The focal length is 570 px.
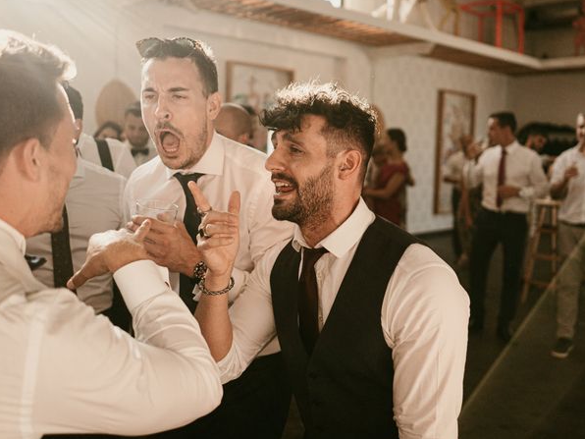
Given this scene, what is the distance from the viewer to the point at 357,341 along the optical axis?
1424mm

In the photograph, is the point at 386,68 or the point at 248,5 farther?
the point at 386,68

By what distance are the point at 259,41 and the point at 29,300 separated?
6.45 m

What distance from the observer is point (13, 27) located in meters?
4.88

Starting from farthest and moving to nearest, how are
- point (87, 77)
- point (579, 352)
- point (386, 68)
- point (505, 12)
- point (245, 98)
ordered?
point (505, 12)
point (386, 68)
point (245, 98)
point (87, 77)
point (579, 352)

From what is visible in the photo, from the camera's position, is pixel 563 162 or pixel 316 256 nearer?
pixel 316 256

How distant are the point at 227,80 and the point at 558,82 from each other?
25.5 feet

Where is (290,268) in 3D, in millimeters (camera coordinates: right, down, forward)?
(-7, 144, 1675)

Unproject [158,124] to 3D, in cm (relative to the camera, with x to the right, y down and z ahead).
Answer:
(-44, -31, 186)

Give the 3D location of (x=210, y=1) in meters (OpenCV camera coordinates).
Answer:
(-0.83, -2.21, 5.76)

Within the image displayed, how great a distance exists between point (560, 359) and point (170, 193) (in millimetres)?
3378

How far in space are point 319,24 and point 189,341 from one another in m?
6.40

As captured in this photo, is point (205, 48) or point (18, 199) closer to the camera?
point (18, 199)

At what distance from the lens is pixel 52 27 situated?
16.7 ft

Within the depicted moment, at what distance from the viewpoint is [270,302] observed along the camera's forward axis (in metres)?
1.74

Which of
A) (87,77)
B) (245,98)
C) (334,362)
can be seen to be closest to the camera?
(334,362)

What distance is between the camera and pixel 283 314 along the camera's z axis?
1631 millimetres

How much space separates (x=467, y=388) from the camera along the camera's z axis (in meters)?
3.61

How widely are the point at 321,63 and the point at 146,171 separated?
6.16 metres

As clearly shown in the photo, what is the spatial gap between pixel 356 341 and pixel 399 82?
8248 mm

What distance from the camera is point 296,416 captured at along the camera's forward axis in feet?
10.9

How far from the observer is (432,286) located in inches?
54.0

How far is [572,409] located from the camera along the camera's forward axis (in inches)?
132
